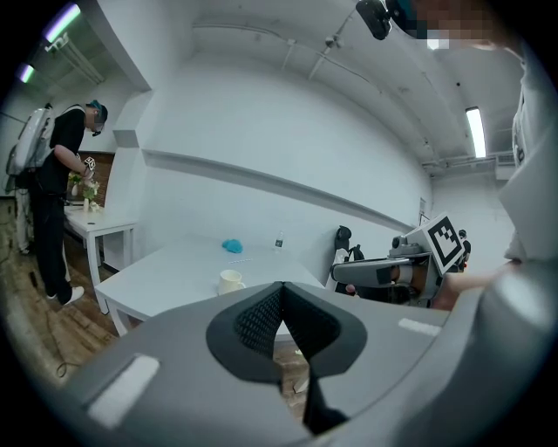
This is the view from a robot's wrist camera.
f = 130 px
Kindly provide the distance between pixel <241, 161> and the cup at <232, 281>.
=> around 42.6 in
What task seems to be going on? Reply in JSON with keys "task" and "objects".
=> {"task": "using a hand-held gripper to handle items on a table", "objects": ["mug", "blue item"]}
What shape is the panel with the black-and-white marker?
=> Roughly square
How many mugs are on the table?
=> There is one mug on the table.
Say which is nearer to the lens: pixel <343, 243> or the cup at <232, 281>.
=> the cup at <232, 281>
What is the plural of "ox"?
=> Oxen
